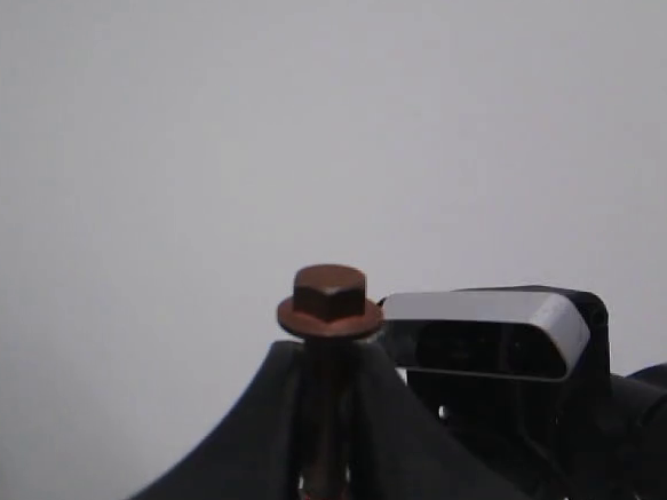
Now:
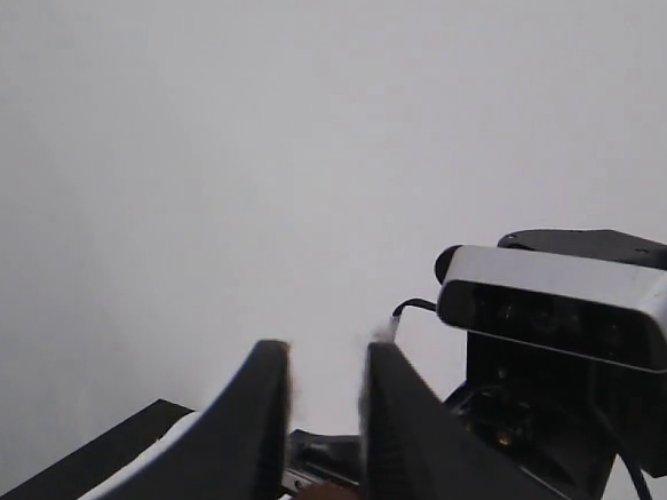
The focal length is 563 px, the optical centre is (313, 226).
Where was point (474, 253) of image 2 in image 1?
moved
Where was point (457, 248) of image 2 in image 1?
moved
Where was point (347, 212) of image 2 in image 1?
hidden
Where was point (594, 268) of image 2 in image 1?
moved
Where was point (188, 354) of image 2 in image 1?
hidden
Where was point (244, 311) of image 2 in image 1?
hidden
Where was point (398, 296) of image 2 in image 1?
hidden
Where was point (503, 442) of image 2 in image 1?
moved
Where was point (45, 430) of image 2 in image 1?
out of view
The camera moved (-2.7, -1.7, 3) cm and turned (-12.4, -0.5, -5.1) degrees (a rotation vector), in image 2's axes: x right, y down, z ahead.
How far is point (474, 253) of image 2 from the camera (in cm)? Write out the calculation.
Match in image 1: it moved, so can't triangulate
Depth by eye ≈ 20.0 cm
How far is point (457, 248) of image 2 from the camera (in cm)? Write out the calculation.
Match in image 1: it moved, so can't triangulate
Depth by eye ≈ 21.6 cm
